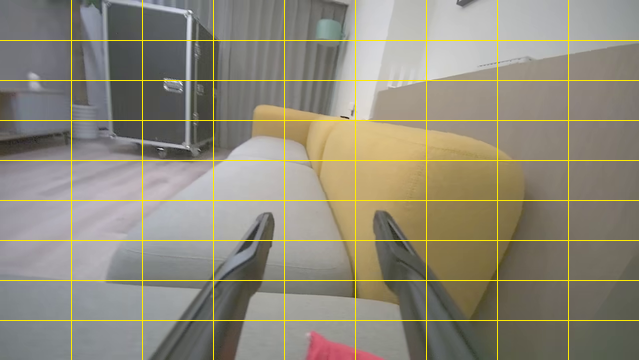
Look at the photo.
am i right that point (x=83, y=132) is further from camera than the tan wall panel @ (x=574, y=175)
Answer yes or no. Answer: yes
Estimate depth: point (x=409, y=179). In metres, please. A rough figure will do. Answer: approximately 0.5 meters
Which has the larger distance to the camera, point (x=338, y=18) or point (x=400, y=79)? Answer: point (x=338, y=18)
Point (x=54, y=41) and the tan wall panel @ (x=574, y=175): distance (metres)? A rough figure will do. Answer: approximately 3.9 meters
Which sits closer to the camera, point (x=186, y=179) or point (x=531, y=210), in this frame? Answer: point (x=531, y=210)
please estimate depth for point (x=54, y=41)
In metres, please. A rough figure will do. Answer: approximately 2.3 meters
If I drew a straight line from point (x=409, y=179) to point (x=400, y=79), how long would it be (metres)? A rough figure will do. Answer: approximately 1.3 meters
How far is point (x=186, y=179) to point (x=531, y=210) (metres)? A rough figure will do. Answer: approximately 2.1 meters
